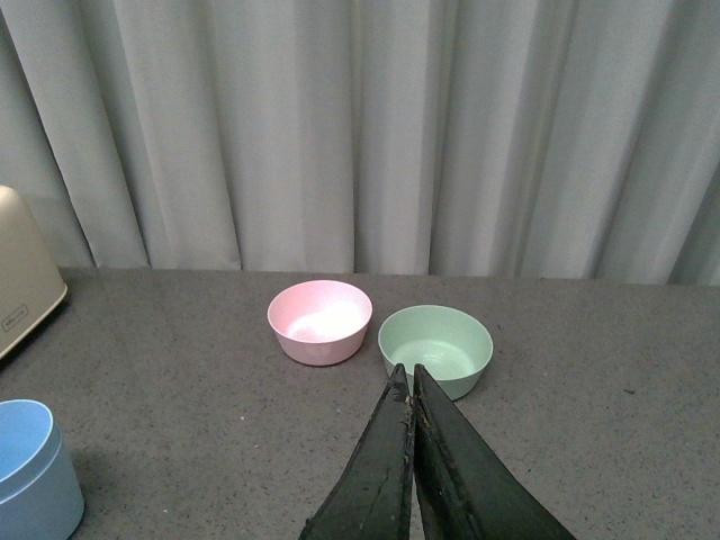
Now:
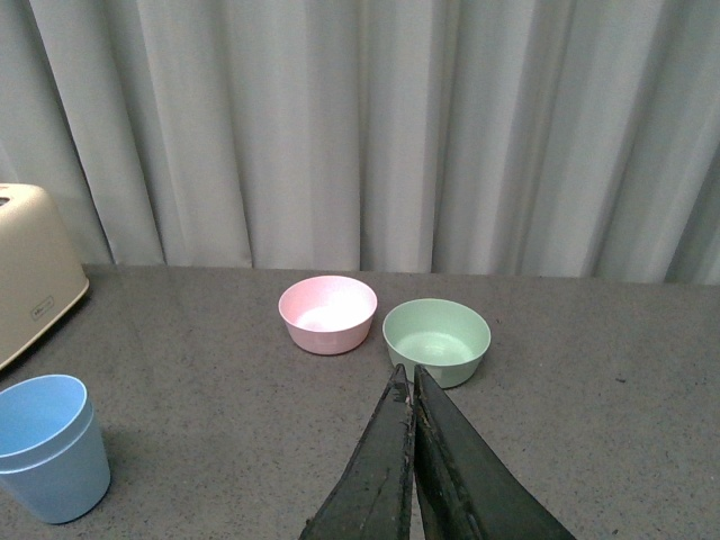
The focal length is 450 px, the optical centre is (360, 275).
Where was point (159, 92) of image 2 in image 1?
[137, 86]
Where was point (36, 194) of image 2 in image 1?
[6, 195]
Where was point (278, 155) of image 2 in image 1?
[266, 153]
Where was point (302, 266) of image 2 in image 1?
[293, 268]
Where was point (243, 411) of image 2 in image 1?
[230, 429]
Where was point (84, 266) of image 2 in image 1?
[63, 269]
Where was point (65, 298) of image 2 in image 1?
[41, 306]
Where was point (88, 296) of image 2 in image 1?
[66, 302]
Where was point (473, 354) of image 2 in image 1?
[474, 365]
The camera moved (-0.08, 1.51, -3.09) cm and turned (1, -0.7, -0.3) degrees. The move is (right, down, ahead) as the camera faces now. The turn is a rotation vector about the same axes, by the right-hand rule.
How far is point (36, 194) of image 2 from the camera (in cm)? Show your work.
Match in image 1: (6, 195)
Lens distortion: small
Corrected for the turn = (6, 195) rotated by (-1, 0.7, 0.3) degrees = (16, 202)
Disparity in x = 16 − 36 = -20 px
Pixels from centre = 16 − 360 = -344 px
Depth = (focal length × move right − pixels from centre × move ahead) / disparity = (450 × (-0.08) − (-344) × (-3.09)) / (-20) = (-36 − 1062.96) / (-20) = -1098.96 / (-20) = 54.9 cm
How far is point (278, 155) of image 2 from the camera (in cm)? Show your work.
Match in image 1: (266, 153)
Lens distortion: small
Corrected for the turn = (266, 153) rotated by (-1, 0.7, 0.3) degrees = (273, 161)
Disparity in y = 161 − 155 = 6 px, too small to triangulate
Estimated depth ≈ 62.3 cm
